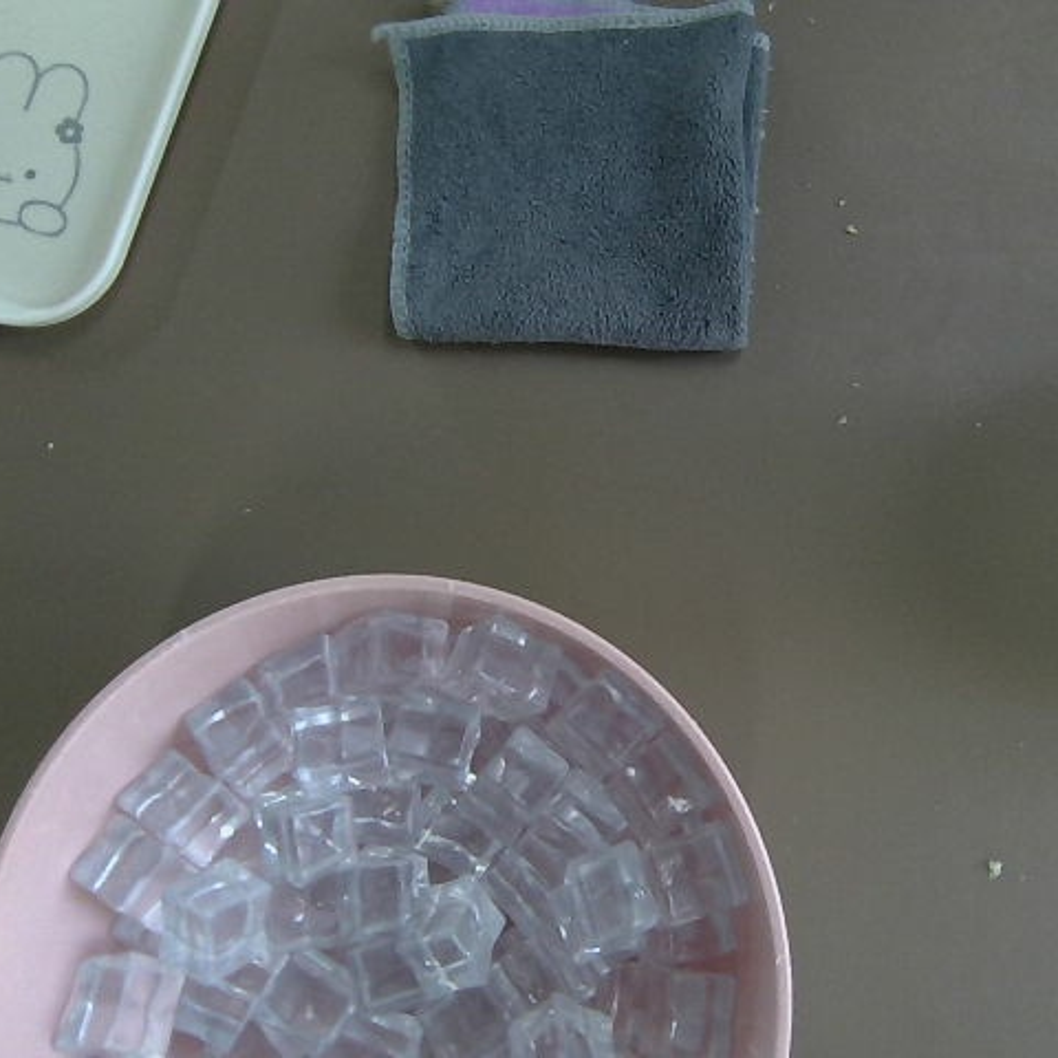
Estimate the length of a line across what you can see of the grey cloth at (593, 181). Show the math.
True size ~ 12.4 cm
Edges: (401, 191), (755, 173)
Size in pixels = sqrt((755 - 401)**2 + (191 - 173)**2) = 354 px
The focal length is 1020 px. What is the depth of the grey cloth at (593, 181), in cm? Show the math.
Distance = focal length * true size / size in pixels = 1020 * 12.4 / 354 = 35.7 cm
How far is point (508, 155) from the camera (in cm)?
35.7
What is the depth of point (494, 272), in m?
0.349
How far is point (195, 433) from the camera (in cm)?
35.9
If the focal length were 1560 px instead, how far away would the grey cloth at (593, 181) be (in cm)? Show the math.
Distance = focal length * true size / size in pixels = 1560 * 12.4 / 354 = 54.6 cm
